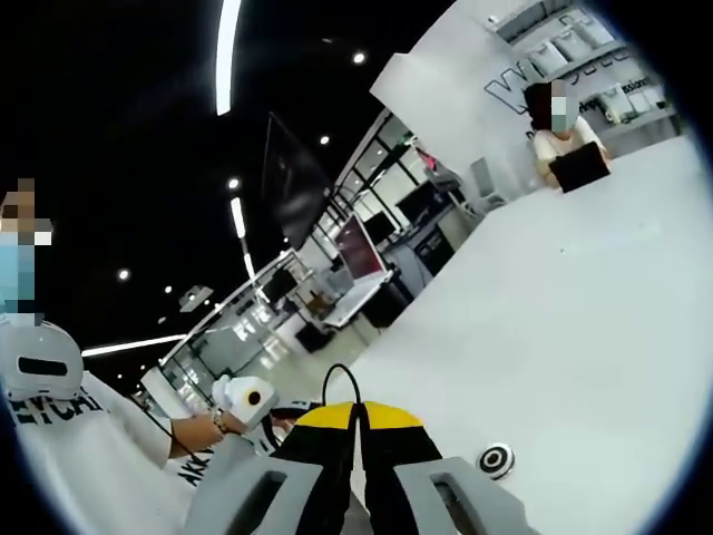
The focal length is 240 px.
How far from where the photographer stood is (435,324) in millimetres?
536

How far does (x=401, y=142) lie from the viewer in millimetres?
3266

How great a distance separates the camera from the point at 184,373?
12.938 feet

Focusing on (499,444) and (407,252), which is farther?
(407,252)

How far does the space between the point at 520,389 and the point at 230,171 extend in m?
3.222

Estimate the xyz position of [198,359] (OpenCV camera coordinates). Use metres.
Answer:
(-3.691, 1.695, 4.345)

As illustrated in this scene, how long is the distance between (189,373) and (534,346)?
5861mm

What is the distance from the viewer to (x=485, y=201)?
2054 millimetres

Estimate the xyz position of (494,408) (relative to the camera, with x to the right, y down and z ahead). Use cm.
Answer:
(17.2, 15.6, 23.5)

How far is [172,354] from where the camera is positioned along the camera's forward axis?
12.962ft

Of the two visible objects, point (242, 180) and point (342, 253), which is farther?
point (242, 180)

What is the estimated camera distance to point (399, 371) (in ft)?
1.536

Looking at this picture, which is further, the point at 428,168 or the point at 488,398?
the point at 428,168

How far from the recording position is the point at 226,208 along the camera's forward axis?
3014mm

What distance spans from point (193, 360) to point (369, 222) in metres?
4.861

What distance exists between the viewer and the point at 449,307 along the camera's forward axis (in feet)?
1.830

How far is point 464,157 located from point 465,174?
0.611 feet
